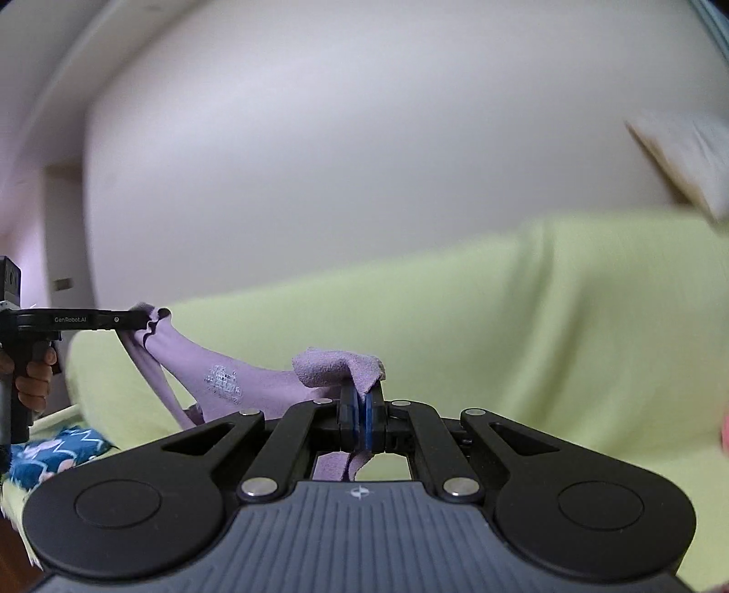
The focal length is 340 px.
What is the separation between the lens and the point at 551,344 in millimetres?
534

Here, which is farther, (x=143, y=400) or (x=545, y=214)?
(x=143, y=400)

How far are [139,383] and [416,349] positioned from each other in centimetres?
83.8

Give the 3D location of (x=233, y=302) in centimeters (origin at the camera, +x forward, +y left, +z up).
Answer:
(73.1, 30.7, 2.4)

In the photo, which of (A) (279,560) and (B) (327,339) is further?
(B) (327,339)

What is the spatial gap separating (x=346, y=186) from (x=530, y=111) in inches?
18.76

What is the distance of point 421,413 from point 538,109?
2.611 feet

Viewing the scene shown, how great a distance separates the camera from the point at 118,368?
2.929ft

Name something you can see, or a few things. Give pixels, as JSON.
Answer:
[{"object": "garment", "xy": [255, 383]}, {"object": "blue patterned cloth", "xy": [55, 456]}]

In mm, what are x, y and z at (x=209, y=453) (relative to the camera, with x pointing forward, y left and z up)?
(65, 35, -31)

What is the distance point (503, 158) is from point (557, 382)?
48.3 centimetres

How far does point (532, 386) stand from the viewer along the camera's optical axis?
565 millimetres

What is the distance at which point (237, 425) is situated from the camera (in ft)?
0.266

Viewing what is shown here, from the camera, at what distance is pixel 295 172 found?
31.52 inches

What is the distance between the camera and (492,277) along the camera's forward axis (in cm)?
55.7

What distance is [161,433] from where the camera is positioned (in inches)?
32.87

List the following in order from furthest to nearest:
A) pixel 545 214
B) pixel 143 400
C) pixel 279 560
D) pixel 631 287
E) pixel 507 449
1. pixel 143 400
2. pixel 545 214
3. pixel 631 287
4. pixel 507 449
5. pixel 279 560

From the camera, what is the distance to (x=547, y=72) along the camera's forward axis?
565 millimetres
